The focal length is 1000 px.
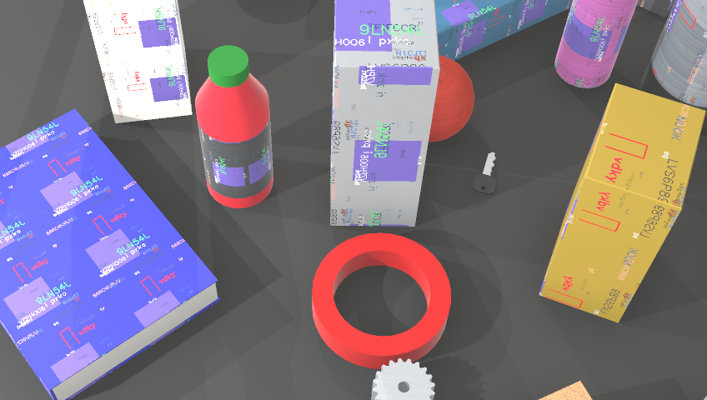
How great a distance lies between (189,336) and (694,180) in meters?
0.456

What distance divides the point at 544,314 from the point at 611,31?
0.844 feet

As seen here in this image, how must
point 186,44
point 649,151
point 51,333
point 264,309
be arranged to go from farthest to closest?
point 186,44
point 264,309
point 51,333
point 649,151

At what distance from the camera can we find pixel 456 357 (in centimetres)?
77.8

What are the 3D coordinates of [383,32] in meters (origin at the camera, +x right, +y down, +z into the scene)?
(0.020, -0.116, 0.693)

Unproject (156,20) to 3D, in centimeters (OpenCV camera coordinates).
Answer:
(-15.7, -14.3, 79.8)

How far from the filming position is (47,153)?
2.734 feet

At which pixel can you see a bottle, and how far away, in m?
(234,130), 0.759 m

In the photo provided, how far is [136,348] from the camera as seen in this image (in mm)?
766

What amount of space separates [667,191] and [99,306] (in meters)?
0.419

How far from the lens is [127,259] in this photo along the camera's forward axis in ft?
2.558

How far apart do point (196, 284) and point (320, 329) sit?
102mm

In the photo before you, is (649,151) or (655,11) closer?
(649,151)

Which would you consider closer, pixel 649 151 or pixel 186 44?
pixel 649 151

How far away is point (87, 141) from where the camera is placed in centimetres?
84.2

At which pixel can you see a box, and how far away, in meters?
[624,202], 0.678 meters

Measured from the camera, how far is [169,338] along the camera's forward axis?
2.554 feet

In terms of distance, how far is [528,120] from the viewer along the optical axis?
35.92 inches

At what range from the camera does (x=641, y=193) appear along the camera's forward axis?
667 millimetres
